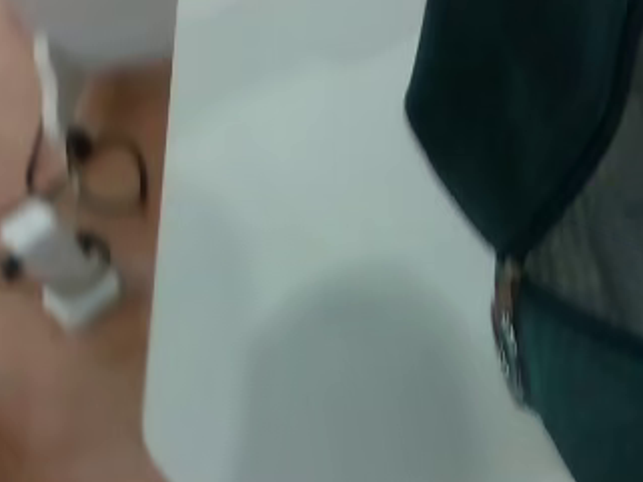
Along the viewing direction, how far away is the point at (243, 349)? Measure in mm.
500 millimetres
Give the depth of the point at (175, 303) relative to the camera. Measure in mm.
532 millimetres
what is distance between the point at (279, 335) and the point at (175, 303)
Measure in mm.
59 millimetres
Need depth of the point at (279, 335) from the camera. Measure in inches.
19.6 inches
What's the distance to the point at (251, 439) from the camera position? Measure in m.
0.469 metres
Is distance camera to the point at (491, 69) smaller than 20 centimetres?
no
